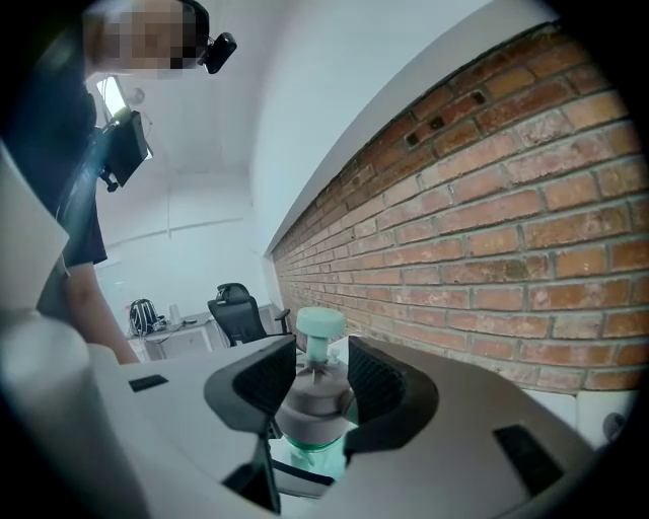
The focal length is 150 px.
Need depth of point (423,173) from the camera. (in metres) 0.301 m
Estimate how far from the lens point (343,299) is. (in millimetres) 739 mm
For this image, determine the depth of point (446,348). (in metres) 0.308 m
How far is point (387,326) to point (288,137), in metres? 0.935 m
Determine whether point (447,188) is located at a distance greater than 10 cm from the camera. Yep
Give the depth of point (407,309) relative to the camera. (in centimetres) 42.0 cm
